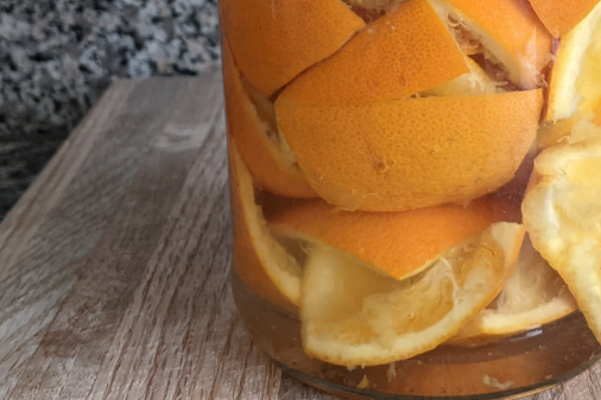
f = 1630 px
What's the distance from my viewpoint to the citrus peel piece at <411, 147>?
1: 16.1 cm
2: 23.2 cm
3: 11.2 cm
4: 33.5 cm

4

